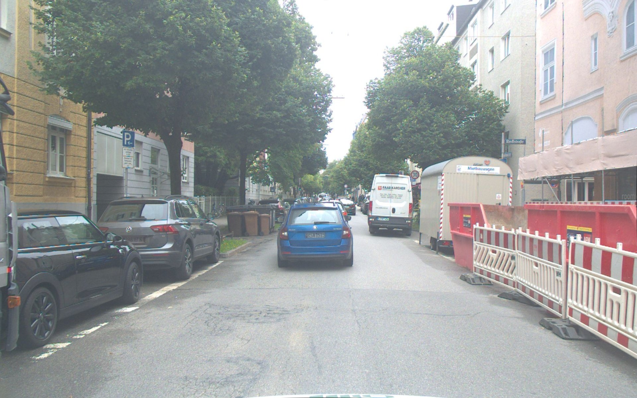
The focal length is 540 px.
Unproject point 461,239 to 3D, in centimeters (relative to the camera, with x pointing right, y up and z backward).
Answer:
(346, -105, -1347)

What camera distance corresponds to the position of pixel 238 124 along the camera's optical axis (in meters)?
25.1

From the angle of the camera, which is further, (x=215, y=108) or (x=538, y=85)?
(x=538, y=85)

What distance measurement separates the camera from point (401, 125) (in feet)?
93.6

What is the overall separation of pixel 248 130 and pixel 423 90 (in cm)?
1013

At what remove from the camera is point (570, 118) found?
19923 mm

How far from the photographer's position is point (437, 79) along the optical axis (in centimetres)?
2959

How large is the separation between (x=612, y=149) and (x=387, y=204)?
10.1 meters

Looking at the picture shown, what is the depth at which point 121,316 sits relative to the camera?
7224mm

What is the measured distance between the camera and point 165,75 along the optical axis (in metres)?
13.0

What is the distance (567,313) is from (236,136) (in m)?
20.9

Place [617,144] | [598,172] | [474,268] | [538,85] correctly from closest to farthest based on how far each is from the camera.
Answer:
[474,268]
[617,144]
[598,172]
[538,85]

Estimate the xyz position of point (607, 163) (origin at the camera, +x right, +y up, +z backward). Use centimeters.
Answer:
(831, 90, -1569)

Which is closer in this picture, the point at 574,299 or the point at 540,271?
the point at 574,299

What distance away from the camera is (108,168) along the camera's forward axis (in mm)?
21884

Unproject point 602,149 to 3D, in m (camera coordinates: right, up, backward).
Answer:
(8.35, 1.32, -16.06)

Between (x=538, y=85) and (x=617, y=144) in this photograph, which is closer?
(x=617, y=144)

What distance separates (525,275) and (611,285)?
289cm

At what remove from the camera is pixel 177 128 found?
55.2ft

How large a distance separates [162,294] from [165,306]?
1117 mm

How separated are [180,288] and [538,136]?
18241 mm

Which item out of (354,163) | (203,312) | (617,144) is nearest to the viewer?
(203,312)

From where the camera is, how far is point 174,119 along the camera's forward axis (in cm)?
1711
